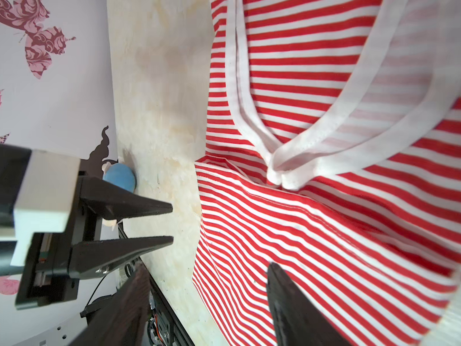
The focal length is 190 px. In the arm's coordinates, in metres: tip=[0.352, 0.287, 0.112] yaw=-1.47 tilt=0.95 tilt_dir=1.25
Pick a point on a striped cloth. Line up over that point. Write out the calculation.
Striped cloth: at (363, 204)
Spot straight below the gripper: (303, 228)
Offset right in the image: about 0.035 m
Offset up in the image: about 0.025 m
Image right, in the arm's axes = (cos(yaw), sin(yaw)) = (cos(-1.47), sin(-1.47)) = (0.101, -0.995)
Image up, in the arm's axes = (-sin(yaw), cos(yaw)) = (0.995, 0.101)
Move = offset right * image right + offset up * image up = 0.035 * (0.101, -0.995) + 0.025 * (0.995, 0.101) = (0.028, -0.032) m
Target = tip + move = (0.352, 0.287) + (0.028, -0.032) = (0.380, 0.255) m
Length of the move = sqrt(0.028^2 + (-0.032)^2) = 0.043 m
Lined up already (within 0.02 m)? 0.043 >= 0.02, so no
